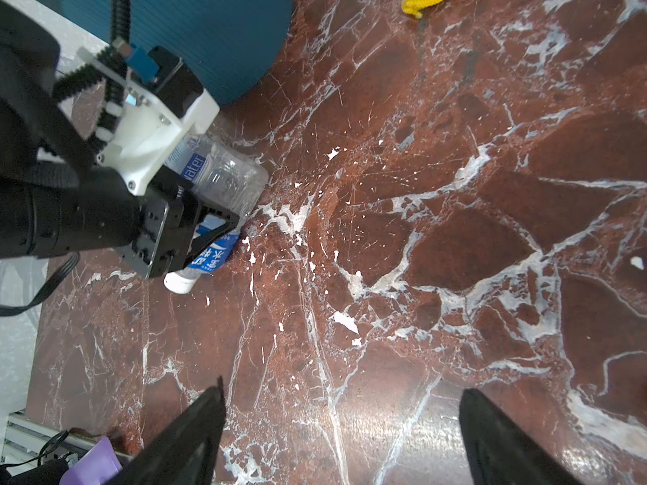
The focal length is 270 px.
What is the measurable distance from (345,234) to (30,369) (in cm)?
78.4

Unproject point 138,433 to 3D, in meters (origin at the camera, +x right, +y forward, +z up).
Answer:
(-0.242, 0.373, -0.236)

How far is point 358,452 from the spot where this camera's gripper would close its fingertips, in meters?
0.172

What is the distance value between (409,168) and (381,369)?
0.535 ft

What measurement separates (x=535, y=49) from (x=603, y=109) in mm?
67

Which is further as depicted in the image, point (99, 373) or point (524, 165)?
point (99, 373)

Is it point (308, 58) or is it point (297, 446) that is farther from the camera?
point (308, 58)

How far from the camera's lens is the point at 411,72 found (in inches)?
9.91

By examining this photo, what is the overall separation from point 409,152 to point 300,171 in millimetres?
119

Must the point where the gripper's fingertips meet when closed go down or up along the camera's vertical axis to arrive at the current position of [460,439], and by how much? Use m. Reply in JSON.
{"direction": "down", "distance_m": 0.081}

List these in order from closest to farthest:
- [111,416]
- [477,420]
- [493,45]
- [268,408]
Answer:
[477,420]
[493,45]
[268,408]
[111,416]

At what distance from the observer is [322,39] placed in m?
0.316

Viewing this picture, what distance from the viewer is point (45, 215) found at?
0.552ft

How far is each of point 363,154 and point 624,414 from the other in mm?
250

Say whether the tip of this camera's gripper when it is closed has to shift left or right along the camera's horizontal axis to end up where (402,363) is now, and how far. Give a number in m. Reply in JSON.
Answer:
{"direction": "right", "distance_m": 0.060}

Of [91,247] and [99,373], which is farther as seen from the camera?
[99,373]

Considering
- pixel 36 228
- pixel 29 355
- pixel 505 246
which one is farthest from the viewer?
pixel 29 355

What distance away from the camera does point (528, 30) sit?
0.675 ft

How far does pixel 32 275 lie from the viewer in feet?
2.142

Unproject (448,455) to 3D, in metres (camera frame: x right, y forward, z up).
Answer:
(0.091, 0.190, -0.144)

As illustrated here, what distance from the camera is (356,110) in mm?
277

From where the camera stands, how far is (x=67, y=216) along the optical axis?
0.176 metres

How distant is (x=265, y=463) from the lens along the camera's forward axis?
10.51 inches

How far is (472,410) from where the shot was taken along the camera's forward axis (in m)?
0.081

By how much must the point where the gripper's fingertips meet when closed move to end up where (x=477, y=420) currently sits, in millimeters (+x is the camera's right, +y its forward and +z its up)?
(42, -15, 1)

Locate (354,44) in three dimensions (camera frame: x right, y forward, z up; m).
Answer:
(0.034, 0.291, 0.198)

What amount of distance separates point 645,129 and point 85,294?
0.735 metres
